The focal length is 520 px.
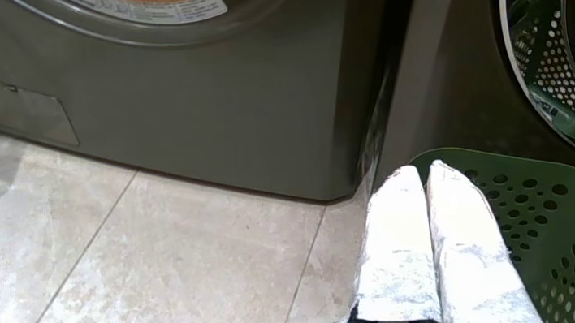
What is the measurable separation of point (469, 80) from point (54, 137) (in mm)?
709

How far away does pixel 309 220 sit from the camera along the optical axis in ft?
3.038

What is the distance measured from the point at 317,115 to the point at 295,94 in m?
0.046

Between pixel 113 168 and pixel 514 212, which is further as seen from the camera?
pixel 113 168

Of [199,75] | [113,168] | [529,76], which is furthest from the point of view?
[113,168]

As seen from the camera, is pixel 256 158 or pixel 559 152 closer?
pixel 559 152

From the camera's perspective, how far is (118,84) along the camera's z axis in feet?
2.723

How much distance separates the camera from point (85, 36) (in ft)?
2.538

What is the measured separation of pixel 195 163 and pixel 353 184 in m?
0.269

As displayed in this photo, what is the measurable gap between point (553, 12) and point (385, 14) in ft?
0.695

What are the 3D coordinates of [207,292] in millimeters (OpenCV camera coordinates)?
(-122, 204, 839)

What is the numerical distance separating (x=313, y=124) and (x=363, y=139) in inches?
3.75

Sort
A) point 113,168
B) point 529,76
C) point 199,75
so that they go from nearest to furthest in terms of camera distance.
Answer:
point 529,76, point 199,75, point 113,168

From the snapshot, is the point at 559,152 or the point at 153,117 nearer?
the point at 559,152

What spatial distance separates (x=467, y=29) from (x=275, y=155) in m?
0.386

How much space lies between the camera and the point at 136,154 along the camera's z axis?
0.946 metres

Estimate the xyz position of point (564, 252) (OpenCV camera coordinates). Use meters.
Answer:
(0.374, 0.122, 0.656)

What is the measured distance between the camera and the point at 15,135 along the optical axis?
3.333 feet

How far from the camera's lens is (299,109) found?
777mm

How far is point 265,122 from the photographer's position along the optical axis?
81.3cm

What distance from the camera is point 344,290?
2.764ft

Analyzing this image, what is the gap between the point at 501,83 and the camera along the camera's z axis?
60.4 cm

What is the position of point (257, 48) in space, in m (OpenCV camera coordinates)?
(-0.036, -0.145, 0.711)
